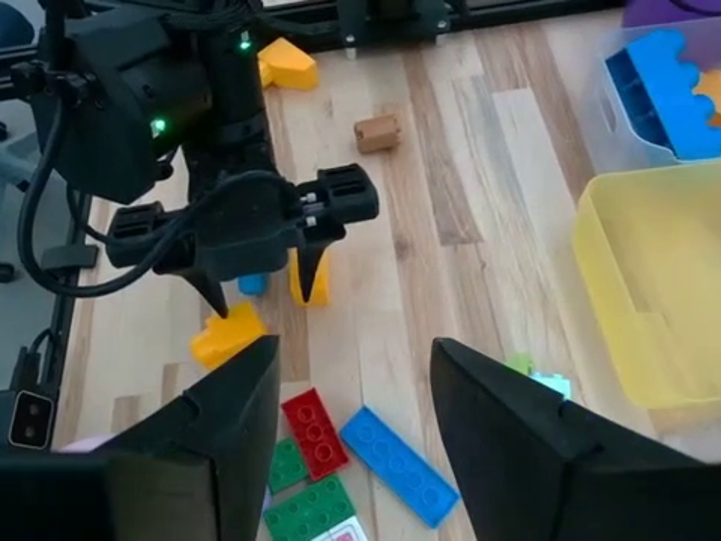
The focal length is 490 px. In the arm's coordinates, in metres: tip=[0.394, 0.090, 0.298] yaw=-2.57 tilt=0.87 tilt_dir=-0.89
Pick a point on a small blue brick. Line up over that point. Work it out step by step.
Small blue brick: at (376, 444)
Going straight down, the gripper lands at: (375, 484)
Offset right in the picture: about 0.003 m
Offset up in the picture: about 0.028 m
Picture right, in the arm's axes = (cos(yaw), sin(yaw)) = (cos(-2.57), sin(-2.57)) = (-0.841, -0.541)
Picture up, in the arm's axes = (-sin(yaw), cos(yaw)) = (0.541, -0.841)
Move = offset right * picture right + offset up * picture up = 0.003 * (-0.841, -0.541) + 0.028 * (0.541, -0.841) = (0.013, -0.025) m
Goal = tip + move = (0.394, 0.090) + (0.013, -0.025) = (0.407, 0.065) m
Length of the move = sqrt(0.013^2 + (-0.025)^2) = 0.028 m
Lined up to begin with (within 0.02 m)? 0.028 >= 0.02, so no
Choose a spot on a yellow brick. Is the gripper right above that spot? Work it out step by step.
Yellow brick: at (229, 335)
Going straight down, the gripper lands at: (375, 484)
Offset right in the picture: about -0.114 m
Offset up in the picture: about 0.113 m
Picture right, in the arm's axes = (cos(yaw), sin(yaw)) = (cos(-2.57), sin(-2.57)) = (-0.841, -0.541)
Picture up, in the arm's axes = (-sin(yaw), cos(yaw)) = (0.541, -0.841)
Move = offset right * picture right + offset up * picture up = -0.114 * (-0.841, -0.541) + 0.113 * (0.541, -0.841) = (0.157, -0.033) m
Goal = tip + move = (0.394, 0.090) + (0.157, -0.033) = (0.551, 0.057) m
Length of the move = sqrt(0.157^2 + (-0.033)^2) = 0.160 m
Lined up (within 0.02 m)? 0.160 >= 0.02, so no
